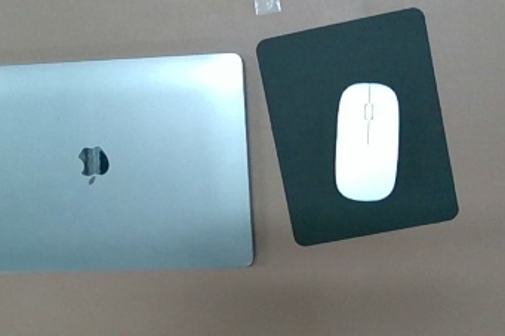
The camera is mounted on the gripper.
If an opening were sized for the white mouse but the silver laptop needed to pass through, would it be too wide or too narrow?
too narrow

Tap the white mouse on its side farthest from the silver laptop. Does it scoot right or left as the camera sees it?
left

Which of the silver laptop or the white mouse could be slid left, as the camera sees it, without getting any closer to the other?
the silver laptop

